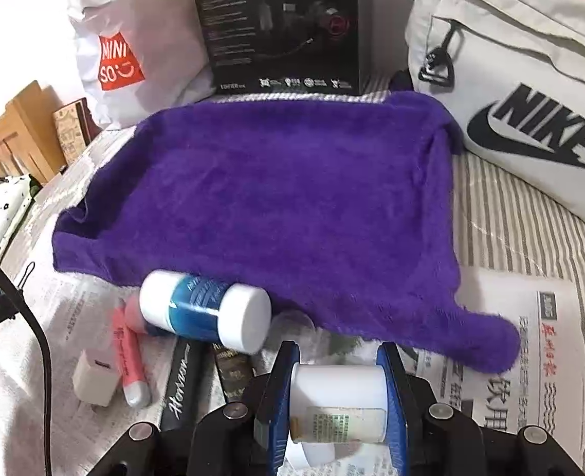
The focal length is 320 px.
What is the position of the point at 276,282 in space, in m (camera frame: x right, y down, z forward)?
(-0.009, 0.024, 0.170)

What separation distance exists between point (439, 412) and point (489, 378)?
0.375 feet

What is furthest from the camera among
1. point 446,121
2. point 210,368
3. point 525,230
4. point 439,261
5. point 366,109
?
point 366,109

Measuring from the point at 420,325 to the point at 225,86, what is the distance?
41.9cm

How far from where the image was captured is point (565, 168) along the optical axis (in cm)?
18.6

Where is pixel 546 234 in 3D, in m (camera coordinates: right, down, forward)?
(0.208, -0.008, 0.200)

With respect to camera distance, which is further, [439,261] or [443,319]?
[439,261]

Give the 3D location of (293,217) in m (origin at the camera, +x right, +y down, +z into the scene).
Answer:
(0.001, -0.015, 0.243)

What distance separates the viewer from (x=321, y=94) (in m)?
0.388

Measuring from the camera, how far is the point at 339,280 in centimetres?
20.1

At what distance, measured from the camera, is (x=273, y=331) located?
0.628 ft

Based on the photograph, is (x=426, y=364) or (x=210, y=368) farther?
(x=210, y=368)

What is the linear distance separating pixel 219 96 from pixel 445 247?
1.319ft

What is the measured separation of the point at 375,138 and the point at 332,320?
0.189 metres

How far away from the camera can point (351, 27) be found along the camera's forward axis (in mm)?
303

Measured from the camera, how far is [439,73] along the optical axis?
23.9 cm

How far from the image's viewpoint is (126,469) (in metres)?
0.051

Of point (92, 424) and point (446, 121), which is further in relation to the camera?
point (446, 121)

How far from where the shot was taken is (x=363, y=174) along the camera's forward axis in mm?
262

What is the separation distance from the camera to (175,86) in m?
0.397

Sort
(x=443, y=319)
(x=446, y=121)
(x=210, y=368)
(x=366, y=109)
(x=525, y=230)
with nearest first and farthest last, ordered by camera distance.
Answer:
(x=443, y=319)
(x=210, y=368)
(x=525, y=230)
(x=446, y=121)
(x=366, y=109)

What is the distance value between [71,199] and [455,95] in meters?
0.465

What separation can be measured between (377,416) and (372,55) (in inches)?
18.01
